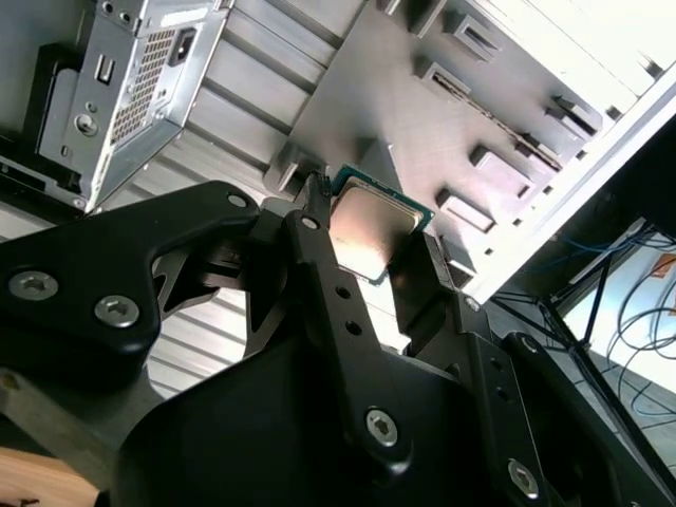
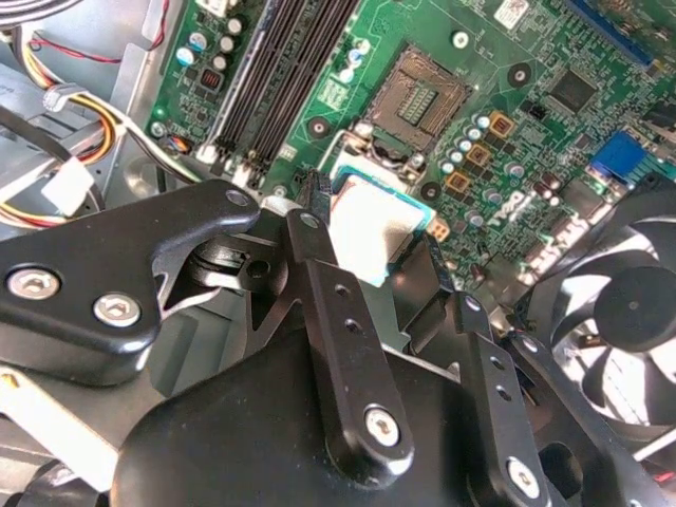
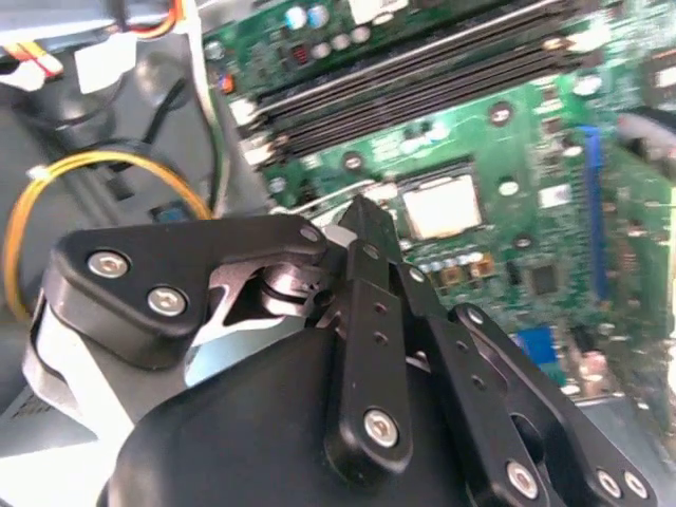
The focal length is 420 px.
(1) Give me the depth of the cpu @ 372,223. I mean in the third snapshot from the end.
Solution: Roughly 15.4 centimeters.
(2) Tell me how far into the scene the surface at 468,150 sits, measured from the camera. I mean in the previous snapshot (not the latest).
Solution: I'd estimate 22.6 centimeters.
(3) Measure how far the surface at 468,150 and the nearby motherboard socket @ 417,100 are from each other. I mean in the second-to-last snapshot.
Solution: That's roughly 3.9 centimeters.
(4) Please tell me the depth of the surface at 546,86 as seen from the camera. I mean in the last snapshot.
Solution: 19.1 centimeters.
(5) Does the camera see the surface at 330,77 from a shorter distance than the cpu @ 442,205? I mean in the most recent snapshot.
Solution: yes
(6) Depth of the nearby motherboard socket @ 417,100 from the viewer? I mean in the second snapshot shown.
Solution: 21.6 centimeters or so.
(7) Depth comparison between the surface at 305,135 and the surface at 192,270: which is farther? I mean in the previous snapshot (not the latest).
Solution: The surface at 305,135 is farther.
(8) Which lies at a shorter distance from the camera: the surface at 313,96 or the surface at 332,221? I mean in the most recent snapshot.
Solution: Should be the surface at 313,96.
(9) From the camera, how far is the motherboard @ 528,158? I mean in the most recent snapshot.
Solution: Close to 21.0 centimeters.
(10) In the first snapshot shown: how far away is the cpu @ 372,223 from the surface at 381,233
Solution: Straight line: 0.6 centimeters.
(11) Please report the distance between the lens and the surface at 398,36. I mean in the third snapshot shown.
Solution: It's roughly 18.5 centimeters from the lens.
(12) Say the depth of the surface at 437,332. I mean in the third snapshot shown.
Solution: The depth is 9.9 centimeters.
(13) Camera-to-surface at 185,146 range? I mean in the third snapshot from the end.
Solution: 36.0 centimeters, roughly.
